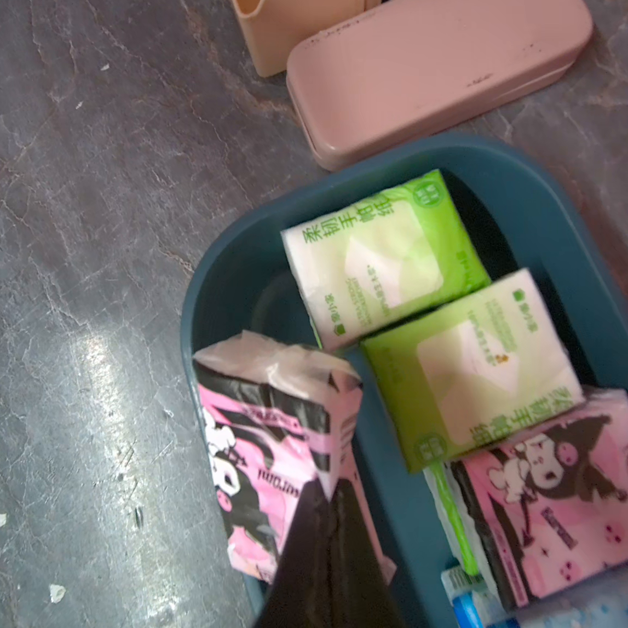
the green packet @ (384,259) depth value - 6 inches
depth order the dark teal storage box vs the pink cartoon-print packet @ (566,494) - farther - The dark teal storage box
the green packet @ (384,259) estimated length - 3 inches
width (the green packet @ (384,259)) - 2 inches
